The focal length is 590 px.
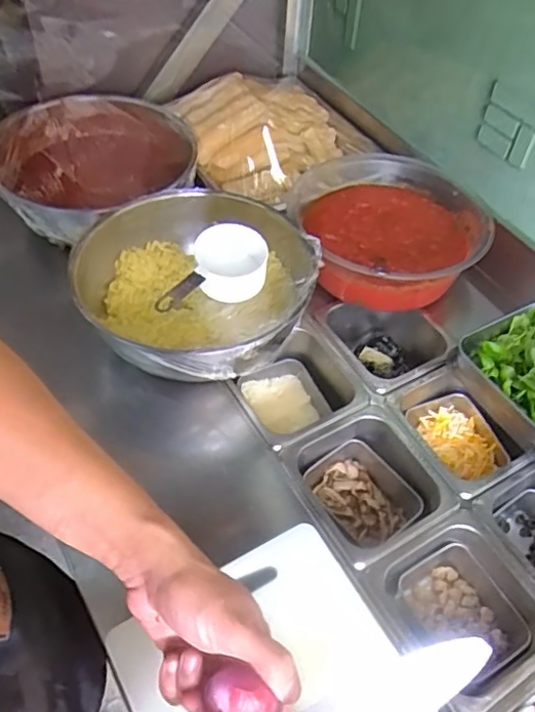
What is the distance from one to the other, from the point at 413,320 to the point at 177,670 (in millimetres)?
718

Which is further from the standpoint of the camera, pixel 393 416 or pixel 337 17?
pixel 337 17

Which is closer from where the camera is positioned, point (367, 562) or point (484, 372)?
point (367, 562)

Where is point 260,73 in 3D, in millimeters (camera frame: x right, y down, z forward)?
(-12, -592, 1276)

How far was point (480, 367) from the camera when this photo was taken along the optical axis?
0.784m

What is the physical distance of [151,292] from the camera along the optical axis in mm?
871

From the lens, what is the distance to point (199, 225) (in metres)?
0.863

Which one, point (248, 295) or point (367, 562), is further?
point (248, 295)

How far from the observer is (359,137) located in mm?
1078

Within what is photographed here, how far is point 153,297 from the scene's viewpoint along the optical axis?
87.4 centimetres

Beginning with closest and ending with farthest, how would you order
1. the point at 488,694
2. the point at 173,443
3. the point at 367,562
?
the point at 488,694 < the point at 367,562 < the point at 173,443

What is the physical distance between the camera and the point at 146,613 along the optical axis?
0.402 meters

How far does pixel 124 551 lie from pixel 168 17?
120.4 cm

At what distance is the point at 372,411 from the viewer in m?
0.769

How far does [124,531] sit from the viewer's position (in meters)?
0.394

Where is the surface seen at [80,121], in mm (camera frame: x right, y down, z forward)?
(-322, -404, 1063)

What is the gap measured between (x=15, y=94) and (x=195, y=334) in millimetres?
769

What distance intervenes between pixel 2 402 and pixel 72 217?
0.510 metres

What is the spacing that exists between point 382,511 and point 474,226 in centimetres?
46.4

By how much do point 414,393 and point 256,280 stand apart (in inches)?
10.85

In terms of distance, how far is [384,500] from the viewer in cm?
77.1

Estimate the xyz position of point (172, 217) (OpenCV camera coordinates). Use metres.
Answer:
(-0.134, -0.195, 0.858)

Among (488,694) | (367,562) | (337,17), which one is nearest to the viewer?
(488,694)
